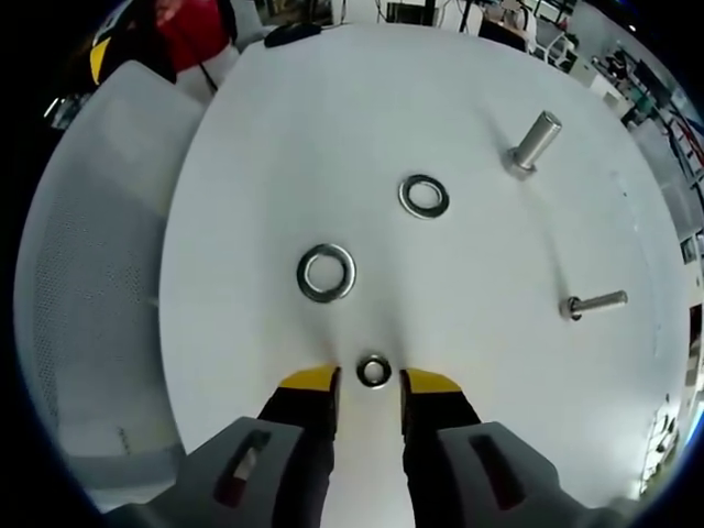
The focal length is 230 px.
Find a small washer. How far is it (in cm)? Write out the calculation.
Pixel: (375, 371)
Edges: (356, 371), (391, 371)
Span in pixels = 391 - 356 = 35 px
Actual span ≈ 1.9 cm
Depth = focal length × actual span / span in pixels = 230 × 1.9 / 35 = 12.5 cm
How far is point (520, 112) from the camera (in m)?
0.183
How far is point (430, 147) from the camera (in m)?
0.159
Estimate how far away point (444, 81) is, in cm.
19.2
